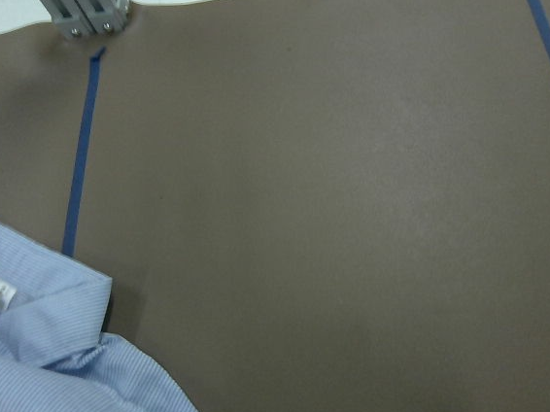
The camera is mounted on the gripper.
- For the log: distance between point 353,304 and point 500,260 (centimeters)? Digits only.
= 10.3
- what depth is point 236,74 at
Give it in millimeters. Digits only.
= 403
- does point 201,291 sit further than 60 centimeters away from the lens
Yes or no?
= No.
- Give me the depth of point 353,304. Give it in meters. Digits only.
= 0.300
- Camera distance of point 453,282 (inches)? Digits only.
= 11.7
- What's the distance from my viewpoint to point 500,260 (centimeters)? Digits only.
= 29.8
